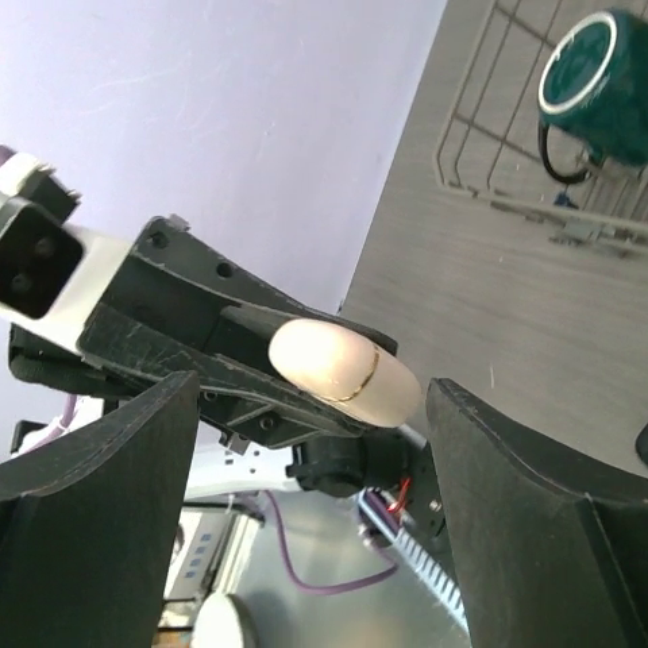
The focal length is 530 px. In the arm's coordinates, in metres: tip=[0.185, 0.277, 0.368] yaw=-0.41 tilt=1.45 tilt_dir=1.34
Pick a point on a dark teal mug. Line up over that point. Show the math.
Dark teal mug: pixel (598, 88)
Spot straight below the gripper: (376, 402)
Error right in the image: about 0.020 m
Error up in the image: about 0.248 m
Image right, in the arm's axes = (cos(yaw), sin(yaw)) = (cos(-0.41), sin(-0.41)) = (0.917, -0.399)
Image up, in the arm's axes = (-sin(yaw), cos(yaw)) = (0.399, 0.917)
Move = error right * image right + error up * image up = 0.020 * (0.917, -0.399) + 0.248 * (0.399, 0.917) = (0.117, 0.219) m
Target = tip + move = (0.185, 0.277) + (0.117, 0.219) = (0.302, 0.496) m
Length of the move = sqrt(0.117^2 + 0.219^2) = 0.248 m
Already lined up (within 0.02 m)? 0.248 >= 0.02, so no
